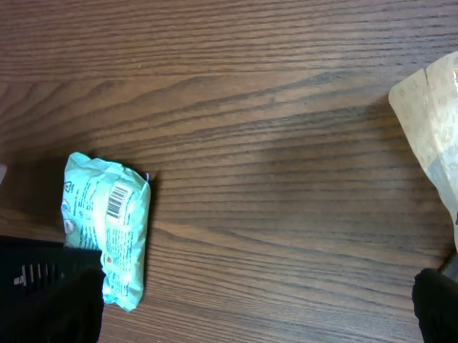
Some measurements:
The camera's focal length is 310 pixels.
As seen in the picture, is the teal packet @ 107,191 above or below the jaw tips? above
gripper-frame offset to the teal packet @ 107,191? left: 127 mm, down: 46 mm, forward: 143 mm
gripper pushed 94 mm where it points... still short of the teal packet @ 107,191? yes
